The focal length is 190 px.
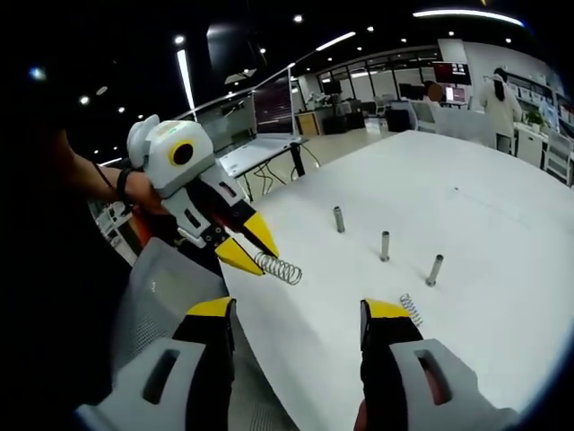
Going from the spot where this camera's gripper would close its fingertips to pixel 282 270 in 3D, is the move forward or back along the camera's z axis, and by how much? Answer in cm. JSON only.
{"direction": "forward", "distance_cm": 3.6}

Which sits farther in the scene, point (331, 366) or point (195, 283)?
point (195, 283)

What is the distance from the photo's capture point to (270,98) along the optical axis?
58.2cm

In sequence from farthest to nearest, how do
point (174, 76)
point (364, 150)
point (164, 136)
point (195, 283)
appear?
point (174, 76)
point (364, 150)
point (195, 283)
point (164, 136)

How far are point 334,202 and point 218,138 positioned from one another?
233.44 inches

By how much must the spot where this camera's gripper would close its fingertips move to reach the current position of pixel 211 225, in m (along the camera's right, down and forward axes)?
(-0.084, -0.055, 0.046)

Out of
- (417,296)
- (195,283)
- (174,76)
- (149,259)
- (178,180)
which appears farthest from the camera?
(174,76)

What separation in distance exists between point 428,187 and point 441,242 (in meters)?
0.213

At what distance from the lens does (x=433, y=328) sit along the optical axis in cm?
16.6

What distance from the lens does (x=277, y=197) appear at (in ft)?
1.965

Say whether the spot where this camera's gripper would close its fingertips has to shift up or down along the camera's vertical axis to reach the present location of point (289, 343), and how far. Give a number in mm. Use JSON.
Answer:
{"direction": "down", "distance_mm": 109}

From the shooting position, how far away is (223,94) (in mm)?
4724

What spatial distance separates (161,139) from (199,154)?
1.75 inches

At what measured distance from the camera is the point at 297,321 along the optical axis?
24.8 centimetres

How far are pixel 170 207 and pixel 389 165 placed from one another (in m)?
0.634

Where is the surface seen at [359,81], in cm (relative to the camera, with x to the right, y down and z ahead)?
(197.1, -418.6, 440.5)

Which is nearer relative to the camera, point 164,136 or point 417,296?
point 164,136

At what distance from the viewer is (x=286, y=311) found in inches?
10.56

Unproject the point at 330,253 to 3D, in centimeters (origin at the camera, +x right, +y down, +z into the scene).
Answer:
(6.7, 6.4, 34.3)

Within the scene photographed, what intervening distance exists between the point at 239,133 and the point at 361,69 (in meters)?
4.353

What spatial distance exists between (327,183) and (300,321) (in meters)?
0.434

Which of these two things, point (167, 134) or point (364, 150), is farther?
point (364, 150)

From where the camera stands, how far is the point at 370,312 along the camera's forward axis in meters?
0.087

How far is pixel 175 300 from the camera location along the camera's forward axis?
23.7cm

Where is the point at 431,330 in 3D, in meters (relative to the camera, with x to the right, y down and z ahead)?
(0.178, 0.144, 0.165)

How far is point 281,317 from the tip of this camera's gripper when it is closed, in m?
0.162

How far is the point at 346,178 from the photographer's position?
1.897 feet
